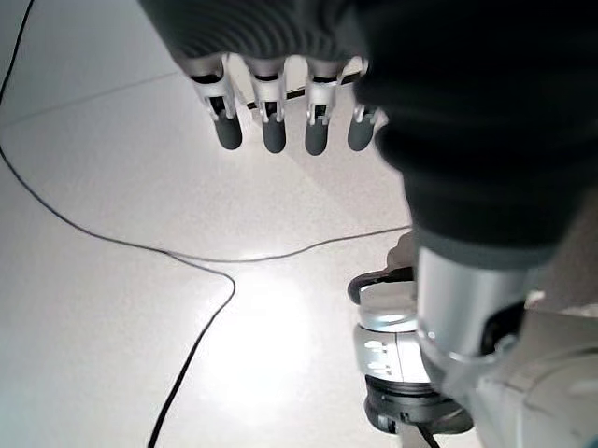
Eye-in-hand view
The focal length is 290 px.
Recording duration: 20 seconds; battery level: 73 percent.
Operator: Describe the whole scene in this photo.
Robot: A robotic hand with dark-tipped metallic fingers hangs over a pale, shiny floor. Thin dark cables curve across the floor, and silver and black mechanical parts fill the right side. A bright patch of light reflects off the floor.
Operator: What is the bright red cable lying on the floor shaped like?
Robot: The cable is black, not red; it curves.
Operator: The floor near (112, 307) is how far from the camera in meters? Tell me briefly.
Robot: The estimated depth of the floor near (112, 307) from the camera is 0.695 m.
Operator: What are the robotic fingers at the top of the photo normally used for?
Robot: They are normally used for gripping and handling objects.
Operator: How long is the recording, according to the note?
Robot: The recording is 20 seconds long.
